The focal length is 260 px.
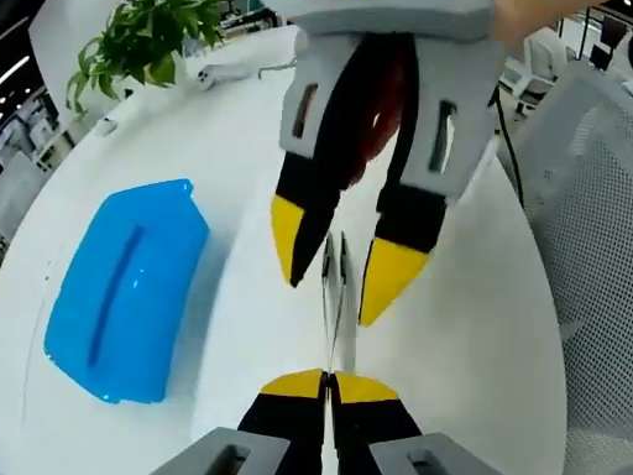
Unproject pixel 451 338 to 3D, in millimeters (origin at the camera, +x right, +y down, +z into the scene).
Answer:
(83, 62, 137)

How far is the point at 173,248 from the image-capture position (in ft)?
0.552

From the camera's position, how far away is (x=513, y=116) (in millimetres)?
1439

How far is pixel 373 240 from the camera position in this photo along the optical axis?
0.096 metres

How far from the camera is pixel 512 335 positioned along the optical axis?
0.417 ft

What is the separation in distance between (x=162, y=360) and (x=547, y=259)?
309 mm

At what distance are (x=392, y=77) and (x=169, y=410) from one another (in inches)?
9.25

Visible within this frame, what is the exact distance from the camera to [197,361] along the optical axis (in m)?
0.151

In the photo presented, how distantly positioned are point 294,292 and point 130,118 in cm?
72.9

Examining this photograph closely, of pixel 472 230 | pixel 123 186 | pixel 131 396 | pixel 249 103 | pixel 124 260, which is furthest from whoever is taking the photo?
pixel 249 103

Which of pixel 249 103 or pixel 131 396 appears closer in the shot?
pixel 131 396

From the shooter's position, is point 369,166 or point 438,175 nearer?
point 438,175

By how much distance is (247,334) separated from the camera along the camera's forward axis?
16.0 centimetres

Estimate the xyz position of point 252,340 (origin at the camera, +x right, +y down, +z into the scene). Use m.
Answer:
(-0.042, 0.066, 0.156)

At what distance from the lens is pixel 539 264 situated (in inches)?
5.91

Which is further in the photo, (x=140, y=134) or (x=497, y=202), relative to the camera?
(x=140, y=134)

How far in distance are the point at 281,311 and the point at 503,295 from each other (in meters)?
0.156

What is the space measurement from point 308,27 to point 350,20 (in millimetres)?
21

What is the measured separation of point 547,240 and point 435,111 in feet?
0.620

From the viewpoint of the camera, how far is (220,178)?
263 millimetres

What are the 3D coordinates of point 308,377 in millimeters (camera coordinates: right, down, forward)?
(-4, 55, 93)

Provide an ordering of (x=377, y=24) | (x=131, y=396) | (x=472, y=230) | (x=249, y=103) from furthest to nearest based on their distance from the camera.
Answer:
(x=249, y=103) → (x=472, y=230) → (x=131, y=396) → (x=377, y=24)

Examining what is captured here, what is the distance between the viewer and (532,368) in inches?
4.33
